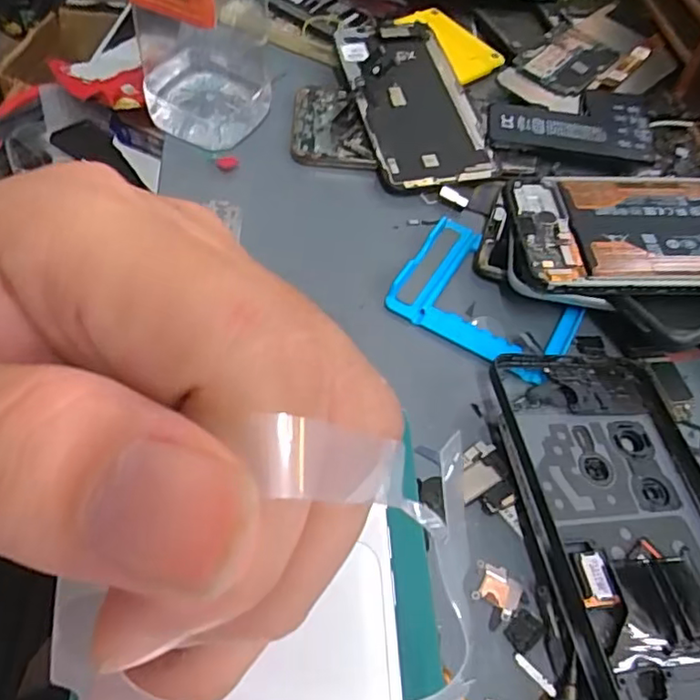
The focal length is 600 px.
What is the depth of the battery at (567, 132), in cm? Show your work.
Opposite edges: (488, 114), (651, 131)
True size ≈ 9.6 cm
Size in the image = √((651 - 488)² + (131 - 114)²) = 164 px
Distance = focal length · true size / size in the image = 600 · 9.6 / 164 = 35.1 cm
